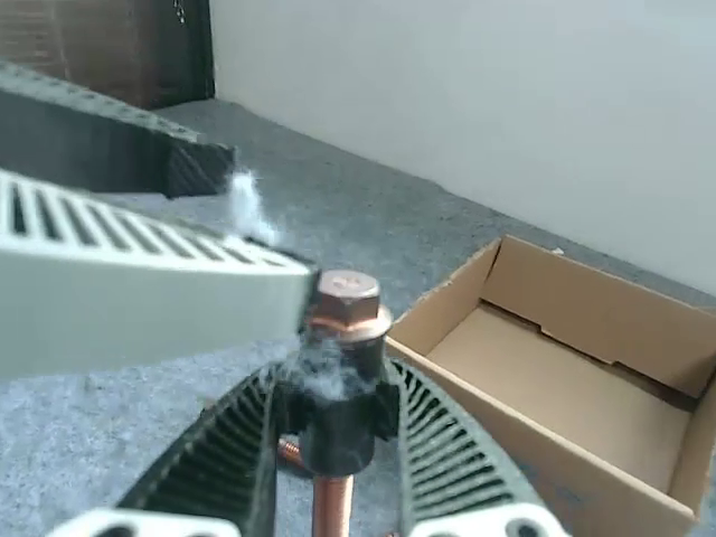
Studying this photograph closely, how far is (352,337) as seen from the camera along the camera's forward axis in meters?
0.099

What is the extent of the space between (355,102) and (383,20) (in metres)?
0.095

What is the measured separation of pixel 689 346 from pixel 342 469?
0.273m

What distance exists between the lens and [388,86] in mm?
551

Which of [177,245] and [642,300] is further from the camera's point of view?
[642,300]

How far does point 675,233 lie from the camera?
42.2 centimetres

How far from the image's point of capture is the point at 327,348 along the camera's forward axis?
100 millimetres

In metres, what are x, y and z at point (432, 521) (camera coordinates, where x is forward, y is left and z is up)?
(0.074, -0.009, -0.037)

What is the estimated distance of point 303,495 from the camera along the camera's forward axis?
241mm

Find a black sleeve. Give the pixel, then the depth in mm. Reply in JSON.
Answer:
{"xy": [332, 431], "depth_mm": 108}

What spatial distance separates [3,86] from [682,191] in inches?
17.62

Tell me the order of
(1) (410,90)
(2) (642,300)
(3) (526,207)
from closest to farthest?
(2) (642,300) → (3) (526,207) → (1) (410,90)

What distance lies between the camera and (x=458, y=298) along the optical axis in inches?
13.34

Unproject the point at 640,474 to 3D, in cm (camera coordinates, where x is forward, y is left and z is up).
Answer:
(26.3, -14.0, -10.7)

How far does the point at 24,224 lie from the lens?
6.7cm

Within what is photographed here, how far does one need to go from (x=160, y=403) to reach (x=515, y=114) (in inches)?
15.13

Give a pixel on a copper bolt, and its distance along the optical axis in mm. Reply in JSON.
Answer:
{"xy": [344, 304], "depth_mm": 97}

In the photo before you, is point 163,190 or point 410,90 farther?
point 410,90

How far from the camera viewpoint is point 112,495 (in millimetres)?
234
